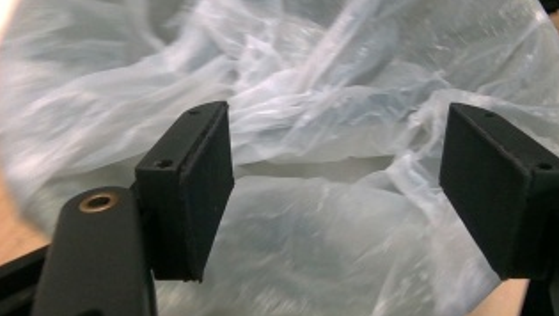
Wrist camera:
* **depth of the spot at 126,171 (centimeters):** 13.2
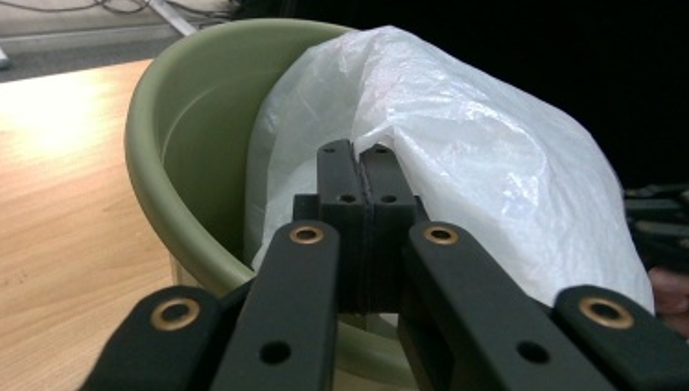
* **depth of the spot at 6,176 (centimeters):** 32.6
